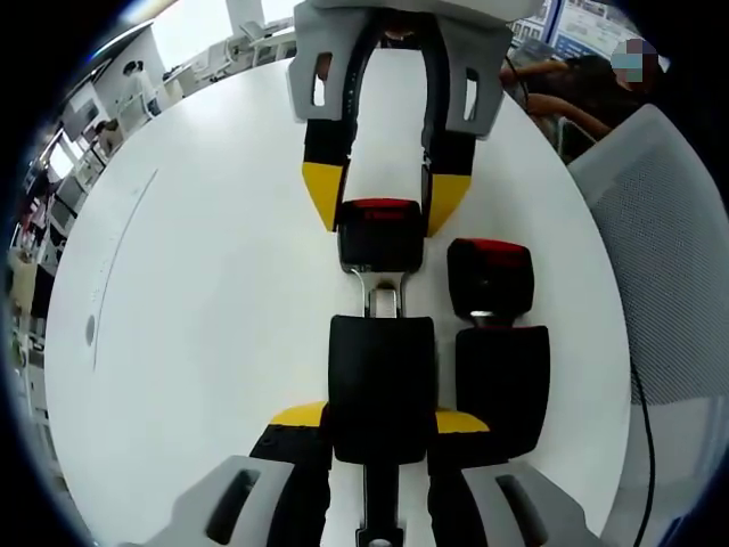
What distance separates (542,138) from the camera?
0.222m

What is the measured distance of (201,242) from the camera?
6.58 inches

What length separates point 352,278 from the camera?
154 millimetres

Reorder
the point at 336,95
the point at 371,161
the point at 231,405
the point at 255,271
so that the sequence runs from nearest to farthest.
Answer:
the point at 336,95
the point at 231,405
the point at 255,271
the point at 371,161

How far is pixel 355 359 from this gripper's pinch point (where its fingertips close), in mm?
31

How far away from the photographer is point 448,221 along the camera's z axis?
16.9 centimetres

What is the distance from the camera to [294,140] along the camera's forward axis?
0.676ft

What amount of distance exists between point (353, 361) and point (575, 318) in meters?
0.173

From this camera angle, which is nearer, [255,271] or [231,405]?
[231,405]

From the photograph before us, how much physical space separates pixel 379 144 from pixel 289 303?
0.550ft

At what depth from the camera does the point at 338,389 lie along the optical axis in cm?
10.4

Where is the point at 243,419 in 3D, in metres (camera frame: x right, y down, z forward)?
(-0.086, 0.082, 0.123)

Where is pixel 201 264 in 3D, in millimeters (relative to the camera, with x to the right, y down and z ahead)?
(-144, -23, 160)

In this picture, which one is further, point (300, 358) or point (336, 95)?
point (300, 358)

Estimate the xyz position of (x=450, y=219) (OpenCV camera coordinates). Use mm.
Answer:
(55, -55, 170)

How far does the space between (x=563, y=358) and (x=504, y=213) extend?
12.4 centimetres

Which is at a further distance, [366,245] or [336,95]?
[366,245]

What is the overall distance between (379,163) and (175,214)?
0.713 feet

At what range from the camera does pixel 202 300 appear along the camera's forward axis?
0.492 feet

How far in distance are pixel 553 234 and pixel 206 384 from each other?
30.0cm

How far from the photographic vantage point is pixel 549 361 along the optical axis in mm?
104

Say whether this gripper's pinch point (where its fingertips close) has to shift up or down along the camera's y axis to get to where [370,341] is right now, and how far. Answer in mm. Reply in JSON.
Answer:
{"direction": "up", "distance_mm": 36}

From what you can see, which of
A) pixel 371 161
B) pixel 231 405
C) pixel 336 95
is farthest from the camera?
pixel 371 161

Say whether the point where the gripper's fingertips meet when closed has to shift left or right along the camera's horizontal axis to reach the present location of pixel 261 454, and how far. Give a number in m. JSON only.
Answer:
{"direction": "left", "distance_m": 0.041}

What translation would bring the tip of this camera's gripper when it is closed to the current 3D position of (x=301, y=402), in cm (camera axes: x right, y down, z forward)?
(-4.8, 0.7, 1.3)

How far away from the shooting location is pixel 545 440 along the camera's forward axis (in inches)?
4.52

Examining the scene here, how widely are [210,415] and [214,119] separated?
0.417 meters
